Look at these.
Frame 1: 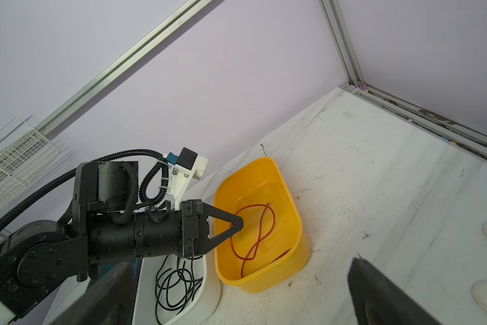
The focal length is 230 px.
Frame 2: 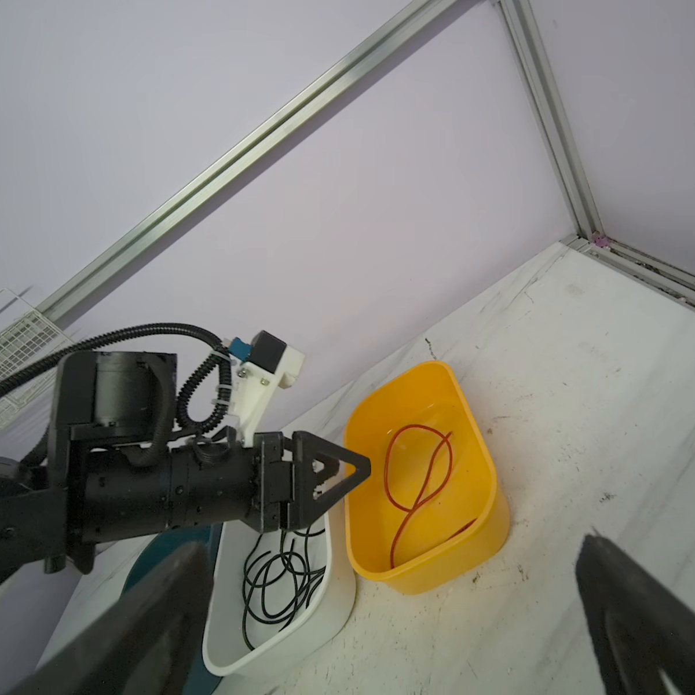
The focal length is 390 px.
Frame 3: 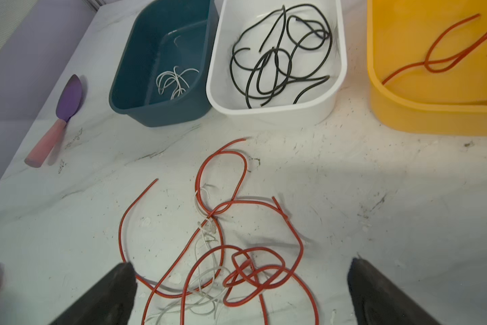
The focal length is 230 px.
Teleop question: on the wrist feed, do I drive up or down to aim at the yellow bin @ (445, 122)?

Up, as the camera sees it.

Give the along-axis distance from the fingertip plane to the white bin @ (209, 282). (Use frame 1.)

18cm in the pointing direction.

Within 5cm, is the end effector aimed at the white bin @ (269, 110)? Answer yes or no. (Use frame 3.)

yes

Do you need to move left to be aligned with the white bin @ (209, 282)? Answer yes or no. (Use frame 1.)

yes

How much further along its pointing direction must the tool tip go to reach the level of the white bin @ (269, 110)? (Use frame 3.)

Looks like 17cm.

